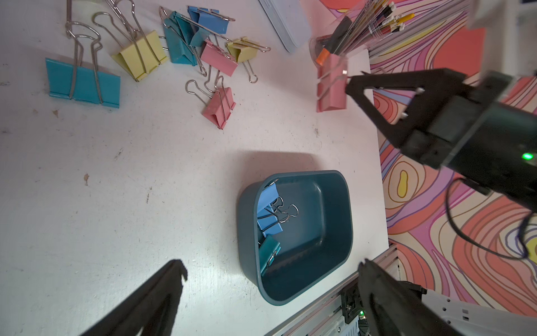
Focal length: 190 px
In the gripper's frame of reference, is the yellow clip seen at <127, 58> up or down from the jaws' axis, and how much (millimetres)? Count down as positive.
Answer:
-93
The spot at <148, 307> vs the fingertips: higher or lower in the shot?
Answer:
lower
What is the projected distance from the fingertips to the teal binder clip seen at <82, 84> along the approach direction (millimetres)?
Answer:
132
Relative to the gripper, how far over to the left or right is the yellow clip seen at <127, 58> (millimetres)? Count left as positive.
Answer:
+154
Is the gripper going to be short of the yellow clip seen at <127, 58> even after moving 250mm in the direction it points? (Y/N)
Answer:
N
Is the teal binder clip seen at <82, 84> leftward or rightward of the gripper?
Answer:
left
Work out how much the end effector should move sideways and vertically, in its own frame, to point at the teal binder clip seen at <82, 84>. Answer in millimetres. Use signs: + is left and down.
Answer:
(+180, -71)
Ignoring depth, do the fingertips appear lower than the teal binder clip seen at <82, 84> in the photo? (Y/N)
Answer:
Y
